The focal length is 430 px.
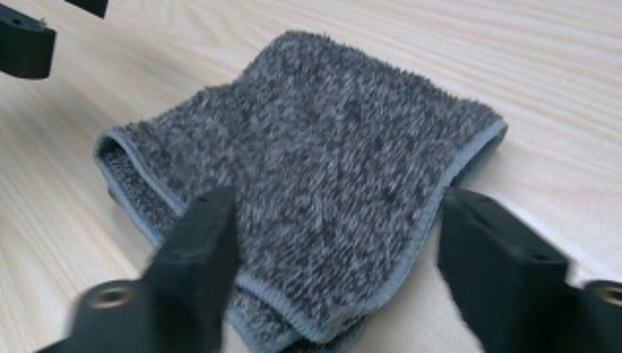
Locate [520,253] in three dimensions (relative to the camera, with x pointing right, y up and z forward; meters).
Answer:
(0.036, -0.013, 0.072)

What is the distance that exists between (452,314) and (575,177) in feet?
0.284

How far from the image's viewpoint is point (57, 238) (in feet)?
0.690

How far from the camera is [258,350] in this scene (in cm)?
14.2

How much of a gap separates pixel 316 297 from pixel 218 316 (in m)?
0.068

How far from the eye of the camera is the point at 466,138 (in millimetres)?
171

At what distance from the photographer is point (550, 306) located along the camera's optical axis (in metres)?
0.073

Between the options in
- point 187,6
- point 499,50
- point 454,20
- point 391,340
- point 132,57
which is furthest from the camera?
point 187,6

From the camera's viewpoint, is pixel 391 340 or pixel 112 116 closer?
pixel 391 340

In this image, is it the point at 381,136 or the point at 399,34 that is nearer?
the point at 381,136

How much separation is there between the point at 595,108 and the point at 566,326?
178 mm

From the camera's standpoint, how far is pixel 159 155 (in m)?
0.202

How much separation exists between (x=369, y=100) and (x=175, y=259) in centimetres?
14.0

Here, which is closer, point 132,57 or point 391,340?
point 391,340

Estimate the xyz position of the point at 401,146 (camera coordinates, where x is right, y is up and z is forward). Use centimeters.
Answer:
(3.7, 1.2, 17.6)

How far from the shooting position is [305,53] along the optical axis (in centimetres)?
22.7

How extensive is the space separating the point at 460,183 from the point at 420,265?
38 millimetres

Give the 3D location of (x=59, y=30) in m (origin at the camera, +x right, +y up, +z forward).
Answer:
(-0.206, 0.120, 0.348)

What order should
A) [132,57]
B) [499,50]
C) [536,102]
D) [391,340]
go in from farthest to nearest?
1. [132,57]
2. [499,50]
3. [536,102]
4. [391,340]

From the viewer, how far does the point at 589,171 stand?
189mm

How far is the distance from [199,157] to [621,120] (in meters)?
0.200

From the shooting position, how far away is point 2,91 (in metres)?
0.305

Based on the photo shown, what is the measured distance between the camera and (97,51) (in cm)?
31.7
